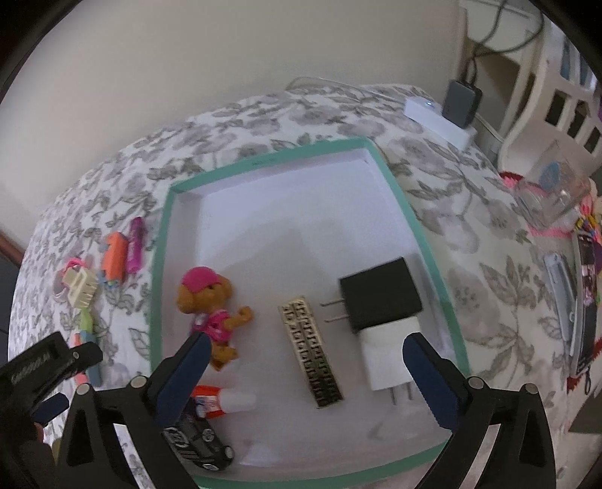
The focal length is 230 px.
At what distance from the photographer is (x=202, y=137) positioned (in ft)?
1.029

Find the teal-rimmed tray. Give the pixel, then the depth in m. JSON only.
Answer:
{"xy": [396, 190], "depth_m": 0.190}

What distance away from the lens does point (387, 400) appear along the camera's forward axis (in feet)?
0.461

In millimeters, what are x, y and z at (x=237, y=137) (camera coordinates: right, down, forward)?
(-98, -187, 293)

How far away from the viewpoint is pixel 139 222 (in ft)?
0.789

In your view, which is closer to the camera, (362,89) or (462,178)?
(462,178)

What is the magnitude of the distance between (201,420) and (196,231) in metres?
0.182

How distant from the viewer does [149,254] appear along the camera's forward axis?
8.87 inches

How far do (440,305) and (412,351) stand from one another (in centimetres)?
7.9

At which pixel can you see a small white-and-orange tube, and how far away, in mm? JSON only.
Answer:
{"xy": [226, 401], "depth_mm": 137}

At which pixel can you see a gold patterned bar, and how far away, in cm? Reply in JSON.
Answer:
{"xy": [310, 352], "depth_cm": 14.9}

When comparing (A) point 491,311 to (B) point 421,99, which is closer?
(A) point 491,311

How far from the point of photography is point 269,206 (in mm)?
225

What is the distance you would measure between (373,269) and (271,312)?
0.085 m

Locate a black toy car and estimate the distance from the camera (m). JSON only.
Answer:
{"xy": [199, 444], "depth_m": 0.109}

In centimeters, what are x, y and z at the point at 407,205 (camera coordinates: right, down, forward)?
(8.7, -5.0, 17.8)

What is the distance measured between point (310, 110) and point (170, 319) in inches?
13.65

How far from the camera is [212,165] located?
10.66 inches

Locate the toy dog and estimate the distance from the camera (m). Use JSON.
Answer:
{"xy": [211, 301], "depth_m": 0.159}

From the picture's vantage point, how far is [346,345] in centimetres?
16.2

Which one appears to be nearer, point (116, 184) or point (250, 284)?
point (250, 284)

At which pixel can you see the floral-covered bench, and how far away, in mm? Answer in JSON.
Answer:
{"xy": [470, 226], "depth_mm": 195}

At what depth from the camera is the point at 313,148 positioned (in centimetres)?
22.4
